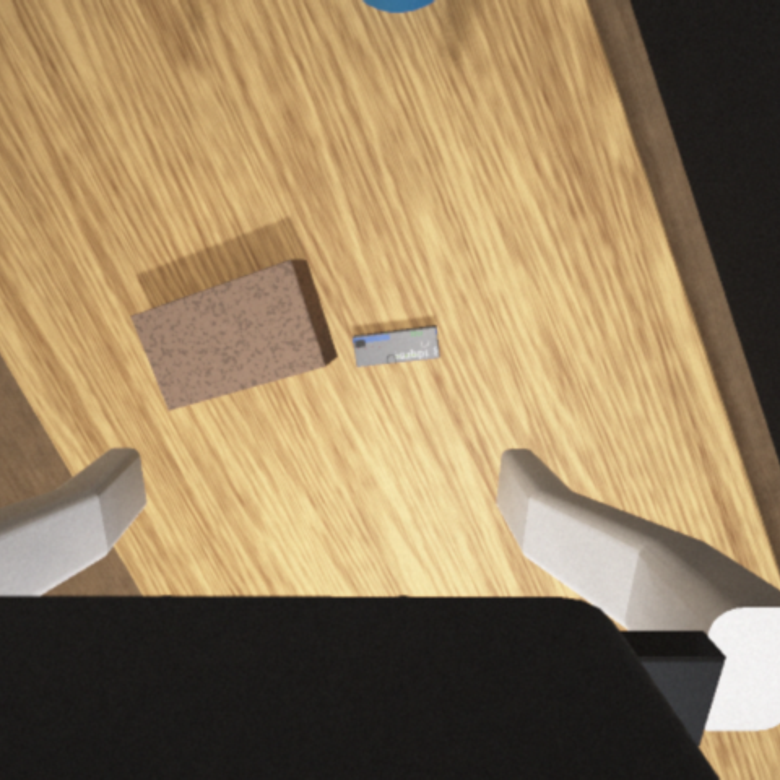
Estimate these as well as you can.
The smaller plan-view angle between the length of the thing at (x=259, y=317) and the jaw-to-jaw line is 18 deg.
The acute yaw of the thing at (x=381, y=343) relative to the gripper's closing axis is 9 deg.
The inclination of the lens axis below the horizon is 73 deg.
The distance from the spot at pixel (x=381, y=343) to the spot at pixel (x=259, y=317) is 8.7cm.
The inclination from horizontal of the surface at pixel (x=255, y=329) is 0 deg.
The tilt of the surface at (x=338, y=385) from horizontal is 0 deg.
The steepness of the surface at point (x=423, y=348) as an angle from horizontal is 0 deg.
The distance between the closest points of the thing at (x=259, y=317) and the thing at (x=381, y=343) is 1.5cm.
